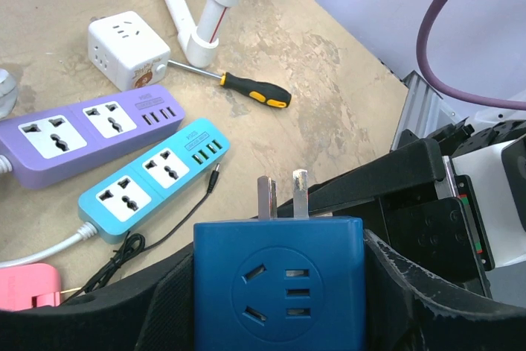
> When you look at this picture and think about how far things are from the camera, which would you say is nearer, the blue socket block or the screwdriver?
blue socket block
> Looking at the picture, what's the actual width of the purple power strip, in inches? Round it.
2
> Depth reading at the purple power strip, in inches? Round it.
11
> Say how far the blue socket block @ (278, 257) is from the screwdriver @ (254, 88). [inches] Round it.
14
